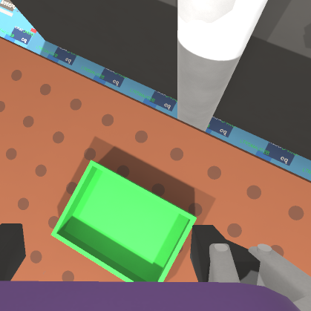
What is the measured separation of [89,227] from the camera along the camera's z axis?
22.6 centimetres

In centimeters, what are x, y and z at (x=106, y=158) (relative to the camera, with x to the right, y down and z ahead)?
(-4.3, 0.3, 23.6)

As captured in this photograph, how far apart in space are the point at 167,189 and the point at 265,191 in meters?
0.077

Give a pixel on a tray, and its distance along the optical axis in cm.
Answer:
(123, 225), 22.4 cm

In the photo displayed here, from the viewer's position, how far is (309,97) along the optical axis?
52.6cm

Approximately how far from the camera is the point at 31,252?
0.756 feet

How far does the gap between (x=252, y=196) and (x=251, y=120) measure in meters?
0.589

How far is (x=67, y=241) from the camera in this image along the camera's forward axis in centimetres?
21.1

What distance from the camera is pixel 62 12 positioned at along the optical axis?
2.214ft

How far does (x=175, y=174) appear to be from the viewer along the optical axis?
230 millimetres

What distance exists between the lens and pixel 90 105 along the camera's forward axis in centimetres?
24.3

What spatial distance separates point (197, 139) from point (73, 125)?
11.0cm

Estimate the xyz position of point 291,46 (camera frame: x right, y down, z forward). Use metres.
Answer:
(0.195, -0.157, 0.418)

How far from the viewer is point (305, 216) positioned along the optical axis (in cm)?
21.8
